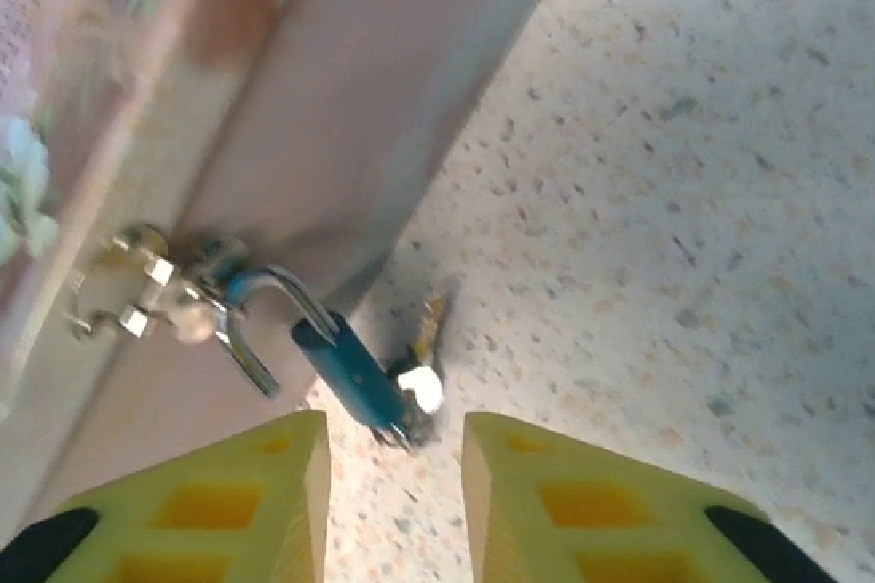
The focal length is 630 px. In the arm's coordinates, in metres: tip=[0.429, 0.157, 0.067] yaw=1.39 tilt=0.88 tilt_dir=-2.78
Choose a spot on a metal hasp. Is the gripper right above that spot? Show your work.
Metal hasp: at (138, 285)
Spot straight below the gripper: (530, 421)
Offset right in the picture: about -0.042 m
Offset up in the picture: about 0.026 m
Picture right, in the arm's axes = (cos(yaw), sin(yaw)) = (cos(1.39), sin(1.39)) = (0.180, 0.984)
Picture up, in the arm's axes = (-sin(yaw), cos(yaw)) = (-0.984, 0.180)
Move = offset right * picture right + offset up * picture up = -0.042 * (0.180, 0.984) + 0.026 * (-0.984, 0.180) = (-0.033, -0.037) m
Target = tip + move = (0.429, 0.157) + (-0.033, -0.037) = (0.396, 0.120) m
Distance to move = sqrt((-0.033)^2 + (-0.037)^2) = 0.050 m
Lined up (within 0.02 m)? 0.050 >= 0.02, so no
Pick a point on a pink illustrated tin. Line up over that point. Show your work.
Pink illustrated tin: at (18, 93)
Spot straight below the gripper: (530, 421)
Offset right in the picture: about -0.064 m
Offset up in the picture: about 0.061 m
Picture right, in the arm's axes = (cos(yaw), sin(yaw)) = (cos(1.39), sin(1.39)) = (0.180, 0.984)
Picture up, in the arm's axes = (-sin(yaw), cos(yaw)) = (-0.984, 0.180)
Move = offset right * picture right + offset up * picture up = -0.064 * (0.180, 0.984) + 0.061 * (-0.984, 0.180) = (-0.072, -0.052) m
Target = tip + move = (0.429, 0.157) + (-0.072, -0.052) = (0.357, 0.105) m
Distance to move = sqrt((-0.072)^2 + (-0.052)^2) = 0.089 m
Lined up before moving (within 0.02 m)? 0.089 >= 0.02, so no
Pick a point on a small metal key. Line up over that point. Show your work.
Small metal key: at (419, 385)
Spot straight below the gripper: (530, 421)
Offset right in the picture: about -0.028 m
Offset up in the picture: about 0.008 m
Picture right, in the arm's axes = (cos(yaw), sin(yaw)) = (cos(1.39), sin(1.39)) = (0.180, 0.984)
Picture up, in the arm's axes = (-sin(yaw), cos(yaw)) = (-0.984, 0.180)
Move = offset right * picture right + offset up * picture up = -0.028 * (0.180, 0.984) + 0.008 * (-0.984, 0.180) = (-0.013, -0.026) m
Target = tip + move = (0.429, 0.157) + (-0.013, -0.026) = (0.416, 0.131) m
Distance to move = sqrt((-0.013)^2 + (-0.026)^2) = 0.029 m
Lined up before moving (within 0.02 m)? 0.029 >= 0.02, so no
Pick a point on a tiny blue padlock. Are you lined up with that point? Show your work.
Tiny blue padlock: at (350, 372)
Spot straight below the gripper: (530, 421)
Offset right in the picture: about -0.032 m
Offset up in the picture: about 0.012 m
Picture right, in the arm's axes = (cos(yaw), sin(yaw)) = (cos(1.39), sin(1.39)) = (0.180, 0.984)
Picture up, in the arm's axes = (-sin(yaw), cos(yaw)) = (-0.984, 0.180)
Move = offset right * picture right + offset up * picture up = -0.032 * (0.180, 0.984) + 0.012 * (-0.984, 0.180) = (-0.018, -0.029) m
Target = tip + move = (0.429, 0.157) + (-0.018, -0.029) = (0.411, 0.128) m
Distance to move = sqrt((-0.018)^2 + (-0.029)^2) = 0.034 m
Lined up (within 0.02 m)? 0.034 >= 0.02, so no
